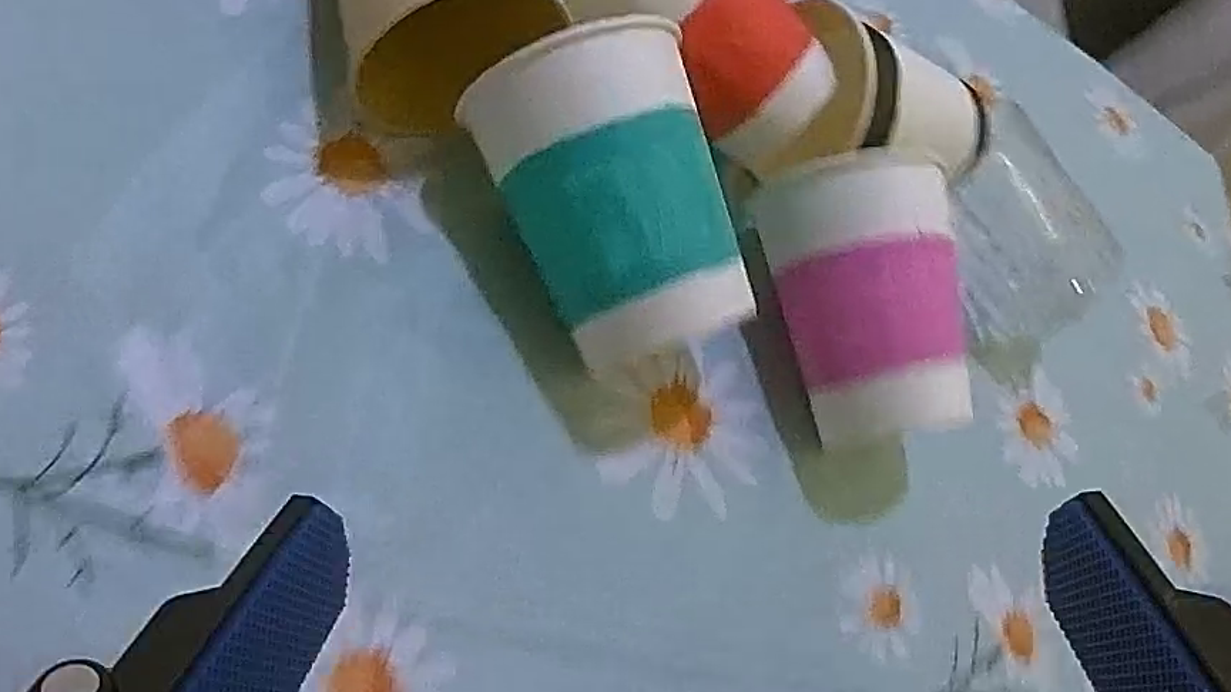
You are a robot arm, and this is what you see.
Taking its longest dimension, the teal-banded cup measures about 9.2 cm.
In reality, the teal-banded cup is 5.9 cm wide.
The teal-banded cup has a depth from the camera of 23.7 cm.
